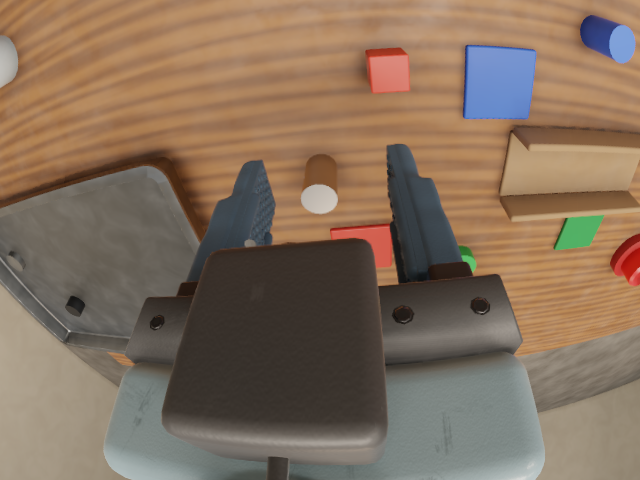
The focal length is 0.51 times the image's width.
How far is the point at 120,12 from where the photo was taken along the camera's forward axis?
0.232 m

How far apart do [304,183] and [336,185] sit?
3.2 centimetres

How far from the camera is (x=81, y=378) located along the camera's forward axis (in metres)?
3.223

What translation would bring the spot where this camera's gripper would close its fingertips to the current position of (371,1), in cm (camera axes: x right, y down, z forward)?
(4.2, -18.1, 8.0)

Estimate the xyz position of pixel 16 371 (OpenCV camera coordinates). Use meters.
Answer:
(-3.269, 1.417, 2.252)

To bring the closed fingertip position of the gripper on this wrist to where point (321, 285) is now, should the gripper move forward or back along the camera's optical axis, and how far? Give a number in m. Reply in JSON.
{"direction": "back", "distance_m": 0.105}

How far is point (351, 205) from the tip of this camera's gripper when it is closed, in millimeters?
247

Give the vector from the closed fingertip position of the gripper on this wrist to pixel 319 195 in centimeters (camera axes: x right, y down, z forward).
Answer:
(-0.4, -1.2, 16.2)

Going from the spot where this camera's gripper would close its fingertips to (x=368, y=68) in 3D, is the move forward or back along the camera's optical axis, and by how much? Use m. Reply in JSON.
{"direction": "forward", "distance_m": 0.105}

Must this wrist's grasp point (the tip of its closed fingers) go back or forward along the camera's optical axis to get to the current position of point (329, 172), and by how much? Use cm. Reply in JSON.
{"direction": "forward", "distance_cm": 17.3}

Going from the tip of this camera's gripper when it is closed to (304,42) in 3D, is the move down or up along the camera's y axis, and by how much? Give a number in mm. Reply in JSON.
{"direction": "up", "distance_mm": 152}

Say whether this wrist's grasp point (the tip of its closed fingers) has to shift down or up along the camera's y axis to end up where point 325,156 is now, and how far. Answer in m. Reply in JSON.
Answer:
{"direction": "up", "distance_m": 0.060}

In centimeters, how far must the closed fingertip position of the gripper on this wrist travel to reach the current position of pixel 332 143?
20.0

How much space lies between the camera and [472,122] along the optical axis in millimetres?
311

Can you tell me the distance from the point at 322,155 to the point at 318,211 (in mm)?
66

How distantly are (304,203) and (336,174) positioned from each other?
49mm

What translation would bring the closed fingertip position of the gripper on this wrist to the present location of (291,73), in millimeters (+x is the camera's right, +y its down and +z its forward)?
(-31, -130, 133)

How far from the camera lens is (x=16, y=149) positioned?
1.098 feet

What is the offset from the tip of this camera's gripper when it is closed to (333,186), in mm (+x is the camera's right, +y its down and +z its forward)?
(10, -21, 161)

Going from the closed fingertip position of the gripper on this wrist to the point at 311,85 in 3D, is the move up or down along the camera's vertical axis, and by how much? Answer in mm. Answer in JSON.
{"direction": "up", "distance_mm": 120}
